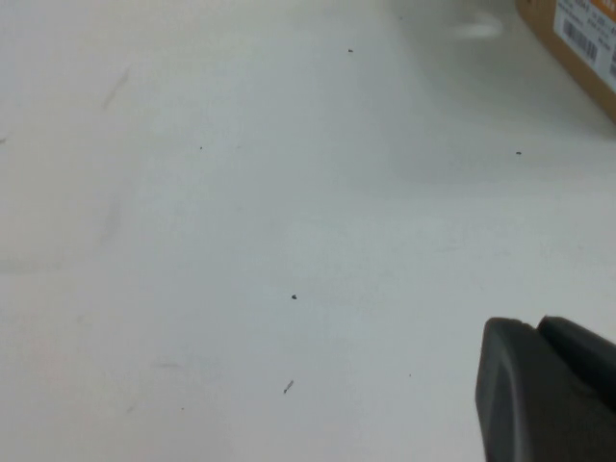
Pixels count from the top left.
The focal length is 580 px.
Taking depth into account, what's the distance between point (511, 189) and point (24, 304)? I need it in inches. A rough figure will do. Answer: approximately 11 inches
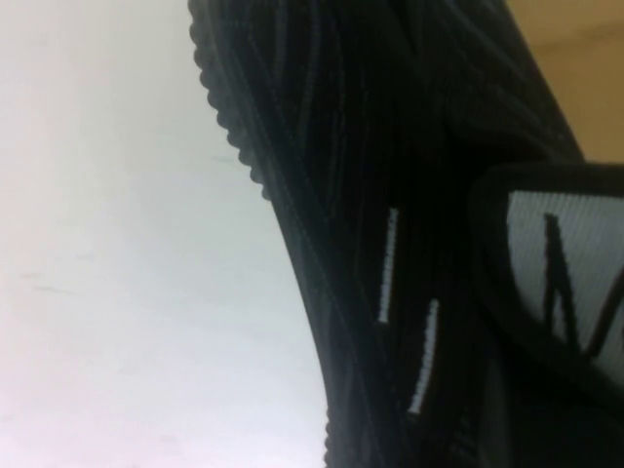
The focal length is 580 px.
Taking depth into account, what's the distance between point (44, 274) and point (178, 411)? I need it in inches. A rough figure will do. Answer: approximately 4 inches
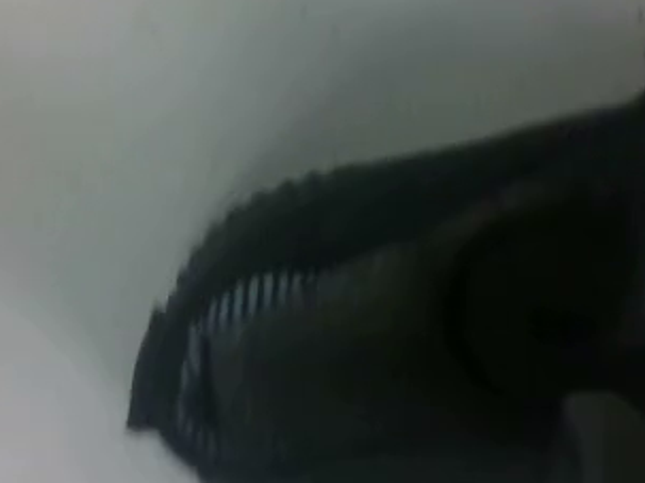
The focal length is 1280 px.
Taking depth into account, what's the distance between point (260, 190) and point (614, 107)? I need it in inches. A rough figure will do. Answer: approximately 4 inches
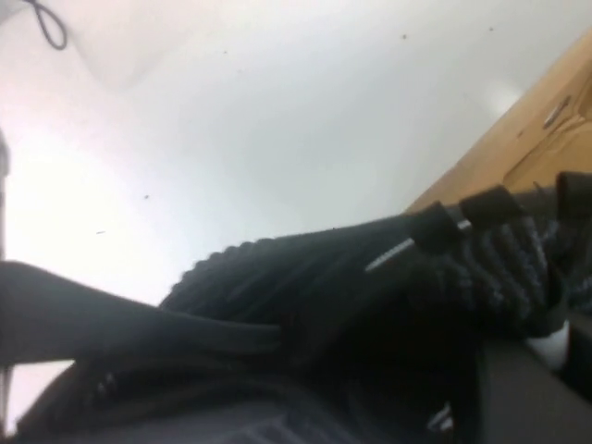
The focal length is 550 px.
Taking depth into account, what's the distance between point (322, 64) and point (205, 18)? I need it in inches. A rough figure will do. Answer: approximately 5 inches
